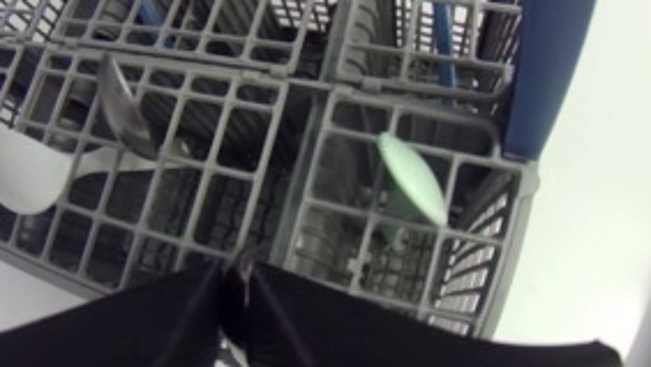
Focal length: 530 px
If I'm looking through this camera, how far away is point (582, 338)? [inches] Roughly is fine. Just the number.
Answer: 9
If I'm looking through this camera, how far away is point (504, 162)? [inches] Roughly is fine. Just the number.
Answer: 5
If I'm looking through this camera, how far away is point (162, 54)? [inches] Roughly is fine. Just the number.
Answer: 6
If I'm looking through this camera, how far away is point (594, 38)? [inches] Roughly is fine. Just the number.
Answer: 10
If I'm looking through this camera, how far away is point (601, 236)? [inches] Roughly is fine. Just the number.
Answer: 9
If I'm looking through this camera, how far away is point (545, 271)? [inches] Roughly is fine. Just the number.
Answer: 9
